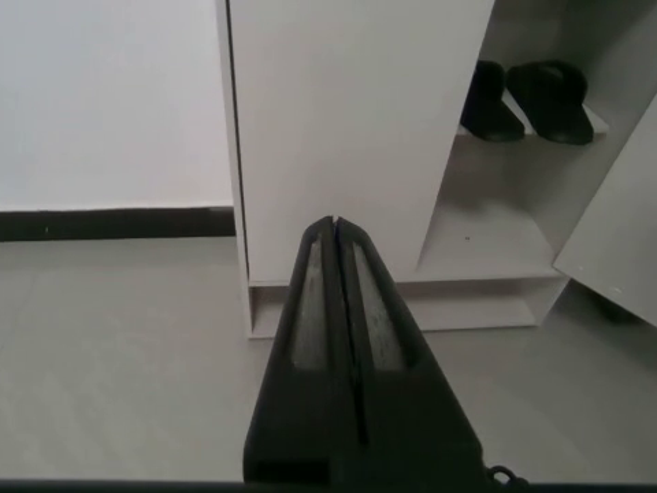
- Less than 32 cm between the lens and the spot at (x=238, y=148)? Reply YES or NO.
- NO.
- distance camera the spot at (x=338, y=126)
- 43.6 cm.
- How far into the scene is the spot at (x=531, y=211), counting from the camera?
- 73.8 cm.
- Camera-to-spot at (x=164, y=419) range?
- 58.3 cm.
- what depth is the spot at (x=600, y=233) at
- 58.8 cm.
